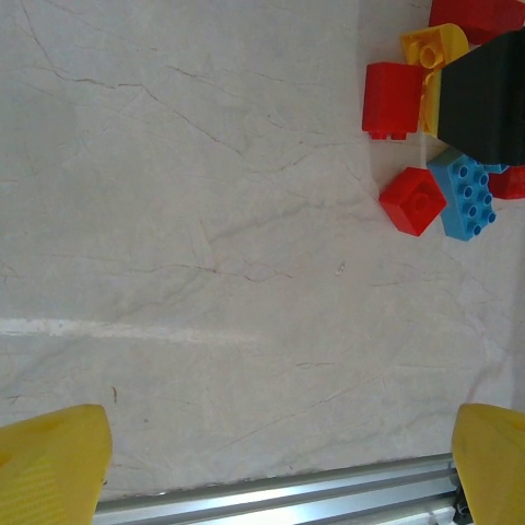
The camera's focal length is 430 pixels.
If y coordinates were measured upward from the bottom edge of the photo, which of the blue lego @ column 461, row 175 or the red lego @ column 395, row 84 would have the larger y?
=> The red lego
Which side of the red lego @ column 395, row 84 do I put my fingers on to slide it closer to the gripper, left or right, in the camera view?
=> Right
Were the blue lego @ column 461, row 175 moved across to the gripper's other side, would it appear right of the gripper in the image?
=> No
